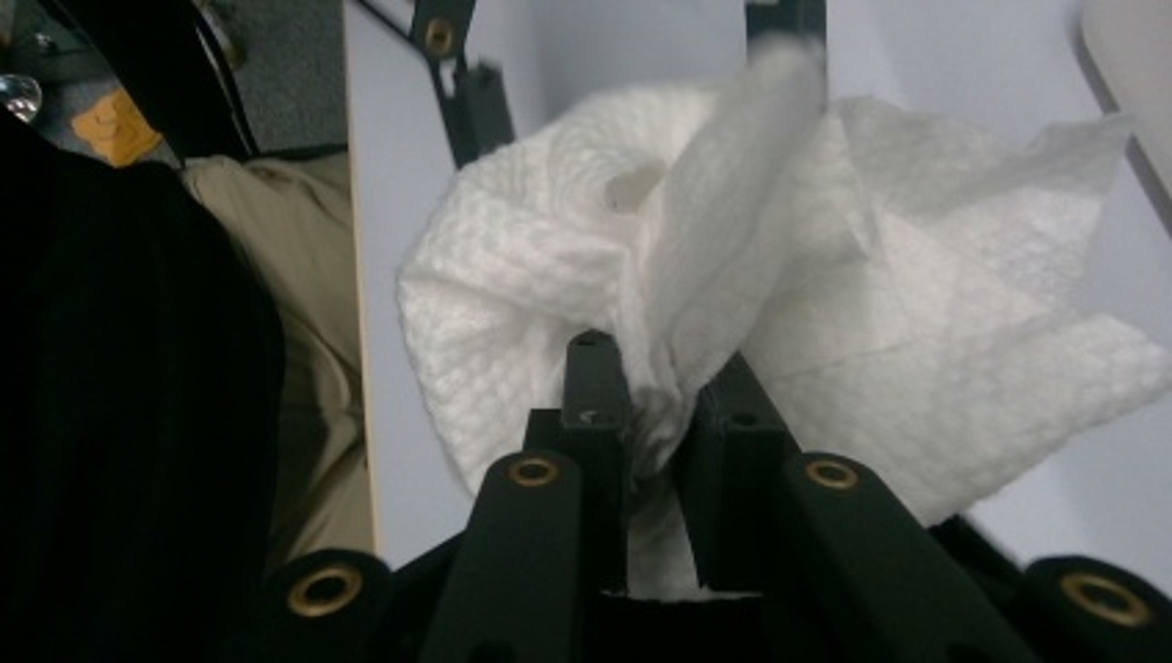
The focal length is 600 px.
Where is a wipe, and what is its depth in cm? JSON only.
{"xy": [554, 277], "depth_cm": 10.3}
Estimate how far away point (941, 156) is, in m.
0.116
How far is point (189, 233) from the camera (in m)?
0.322
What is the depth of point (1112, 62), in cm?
25.8
